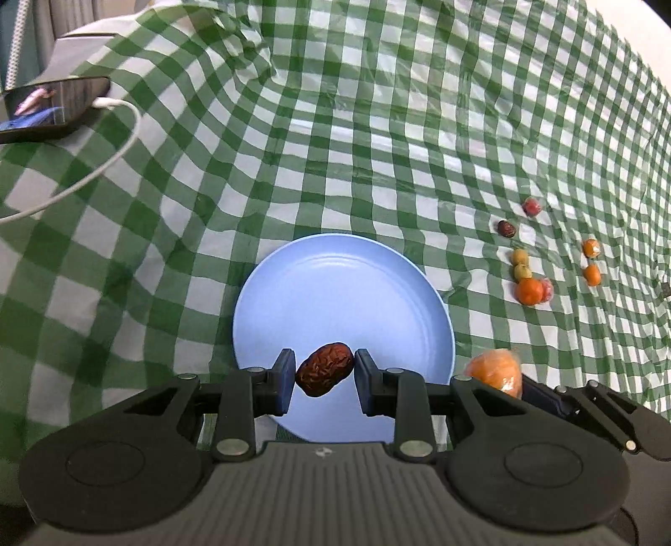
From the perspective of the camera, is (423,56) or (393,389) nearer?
(393,389)

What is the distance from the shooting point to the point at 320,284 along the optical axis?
297 millimetres

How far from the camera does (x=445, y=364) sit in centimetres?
26.6

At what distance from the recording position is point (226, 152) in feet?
1.081

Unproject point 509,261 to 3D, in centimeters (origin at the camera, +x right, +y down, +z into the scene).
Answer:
(25.5, -2.5, 38.1)

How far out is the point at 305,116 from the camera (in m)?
0.437

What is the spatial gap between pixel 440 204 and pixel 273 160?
0.764 ft

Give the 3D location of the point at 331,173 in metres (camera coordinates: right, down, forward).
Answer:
(0.007, -0.137, 0.389)

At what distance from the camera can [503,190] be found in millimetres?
460

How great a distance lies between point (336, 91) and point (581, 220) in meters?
0.544

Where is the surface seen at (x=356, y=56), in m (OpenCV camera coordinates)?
(0.050, -0.367, 0.417)

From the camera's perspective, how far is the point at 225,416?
7.1 cm

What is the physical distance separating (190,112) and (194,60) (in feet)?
0.248

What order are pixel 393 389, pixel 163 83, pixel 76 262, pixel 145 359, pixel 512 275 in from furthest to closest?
1. pixel 512 275
2. pixel 163 83
3. pixel 145 359
4. pixel 76 262
5. pixel 393 389

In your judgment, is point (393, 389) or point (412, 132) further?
point (412, 132)

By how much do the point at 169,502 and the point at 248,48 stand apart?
0.494m

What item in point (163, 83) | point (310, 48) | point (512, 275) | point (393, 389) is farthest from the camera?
point (310, 48)

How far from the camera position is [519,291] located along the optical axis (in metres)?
0.348

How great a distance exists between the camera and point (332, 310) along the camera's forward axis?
0.289 m

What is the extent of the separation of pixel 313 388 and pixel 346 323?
5.88 inches

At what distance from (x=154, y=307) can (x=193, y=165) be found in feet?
0.493

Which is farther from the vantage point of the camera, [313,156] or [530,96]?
[530,96]

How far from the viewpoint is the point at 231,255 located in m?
0.291
